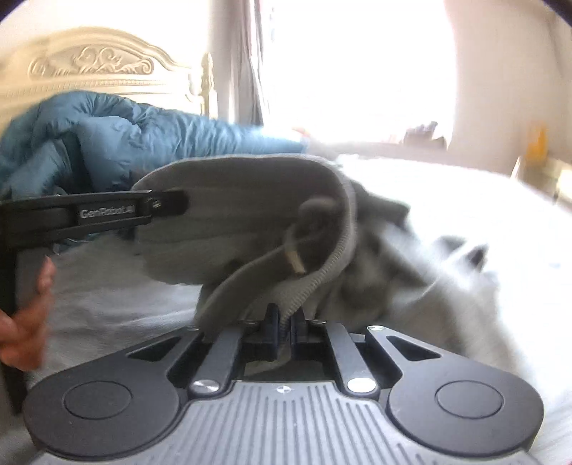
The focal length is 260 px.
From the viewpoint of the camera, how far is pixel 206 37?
4.945 ft

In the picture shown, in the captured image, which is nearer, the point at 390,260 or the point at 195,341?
the point at 195,341

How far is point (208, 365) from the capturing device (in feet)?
0.214

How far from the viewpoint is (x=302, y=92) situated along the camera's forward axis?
7.049 ft

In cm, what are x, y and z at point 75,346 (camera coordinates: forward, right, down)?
(21.0, -22.7, 11.0)

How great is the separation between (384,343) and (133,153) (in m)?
0.755

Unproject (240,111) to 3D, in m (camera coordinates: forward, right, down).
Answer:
(1.929, -0.351, -1.064)

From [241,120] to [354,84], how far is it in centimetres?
107.5

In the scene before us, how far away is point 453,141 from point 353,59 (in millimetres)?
1147

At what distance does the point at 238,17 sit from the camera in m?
1.608

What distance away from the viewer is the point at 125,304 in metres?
0.287

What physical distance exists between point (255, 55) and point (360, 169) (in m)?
1.452

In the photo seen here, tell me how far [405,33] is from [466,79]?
2.312 ft

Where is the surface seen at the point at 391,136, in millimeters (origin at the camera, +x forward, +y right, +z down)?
(1906, 857, -874)

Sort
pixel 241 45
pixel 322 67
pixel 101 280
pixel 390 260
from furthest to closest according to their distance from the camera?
1. pixel 322 67
2. pixel 241 45
3. pixel 101 280
4. pixel 390 260

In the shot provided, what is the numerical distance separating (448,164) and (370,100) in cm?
88.1

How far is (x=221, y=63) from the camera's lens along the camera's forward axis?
1.741 metres

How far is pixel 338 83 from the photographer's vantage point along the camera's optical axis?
209.1cm

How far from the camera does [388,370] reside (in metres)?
0.068

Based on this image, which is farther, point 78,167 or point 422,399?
point 78,167

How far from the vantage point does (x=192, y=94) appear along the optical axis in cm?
147.5

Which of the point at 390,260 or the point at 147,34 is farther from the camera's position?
the point at 147,34

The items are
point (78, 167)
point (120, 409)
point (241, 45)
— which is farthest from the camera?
point (241, 45)
